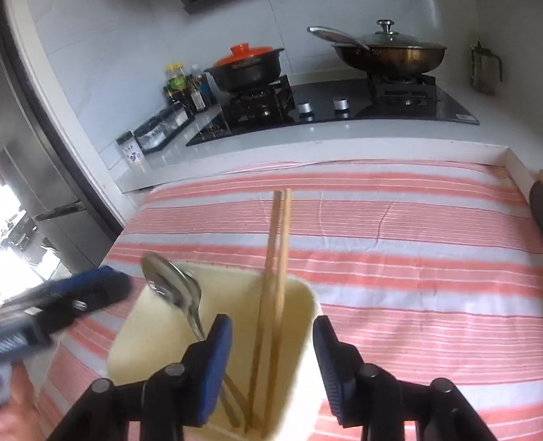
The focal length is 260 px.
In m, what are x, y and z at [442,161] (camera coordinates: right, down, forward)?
(0.338, -0.129, 0.419)

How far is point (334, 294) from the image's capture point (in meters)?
0.293

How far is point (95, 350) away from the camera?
313mm

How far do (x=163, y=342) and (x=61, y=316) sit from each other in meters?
0.124

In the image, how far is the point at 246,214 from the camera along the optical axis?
0.454 metres

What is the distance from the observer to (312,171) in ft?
1.629

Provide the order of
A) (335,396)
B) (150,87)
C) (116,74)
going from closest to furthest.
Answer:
(335,396)
(116,74)
(150,87)

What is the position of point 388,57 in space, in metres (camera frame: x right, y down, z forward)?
(0.266, -0.389, 0.463)

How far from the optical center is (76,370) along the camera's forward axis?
0.291m

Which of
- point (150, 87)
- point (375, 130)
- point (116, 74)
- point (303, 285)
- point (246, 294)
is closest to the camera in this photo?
point (303, 285)

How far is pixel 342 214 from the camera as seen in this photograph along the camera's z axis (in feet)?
1.275

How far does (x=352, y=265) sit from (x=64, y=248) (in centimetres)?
155.9

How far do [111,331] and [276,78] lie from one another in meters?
0.765

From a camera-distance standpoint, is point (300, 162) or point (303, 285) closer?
point (303, 285)

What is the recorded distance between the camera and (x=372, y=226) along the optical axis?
0.355 metres

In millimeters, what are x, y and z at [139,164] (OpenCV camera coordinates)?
(-410, -187, 719)

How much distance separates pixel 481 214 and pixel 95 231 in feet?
3.820

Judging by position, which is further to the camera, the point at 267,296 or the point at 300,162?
the point at 300,162

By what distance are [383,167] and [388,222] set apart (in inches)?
5.83

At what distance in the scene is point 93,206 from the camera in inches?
28.27

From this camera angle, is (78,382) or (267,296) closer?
(267,296)

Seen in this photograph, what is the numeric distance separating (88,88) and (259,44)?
638mm

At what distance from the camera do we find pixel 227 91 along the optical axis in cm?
72.2
